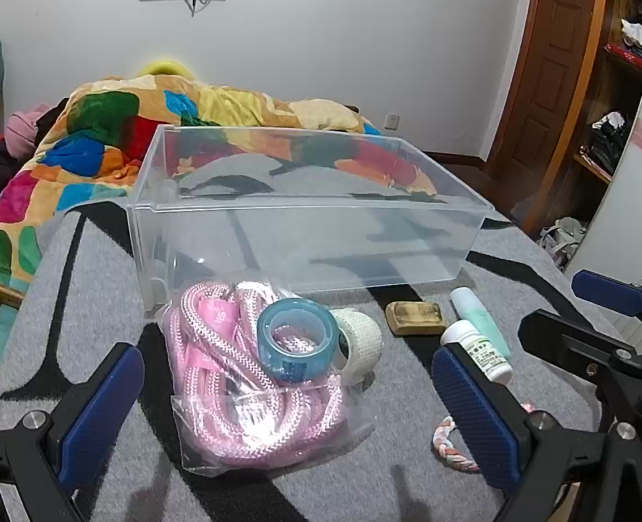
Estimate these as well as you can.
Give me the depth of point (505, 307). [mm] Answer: 269
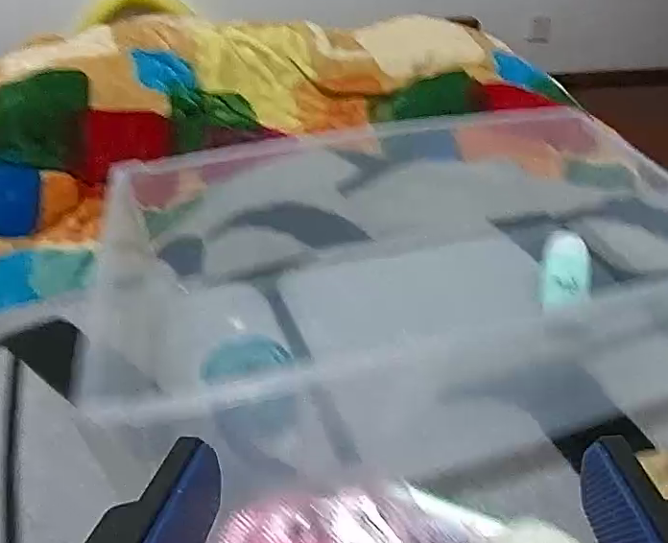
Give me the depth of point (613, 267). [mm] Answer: 307
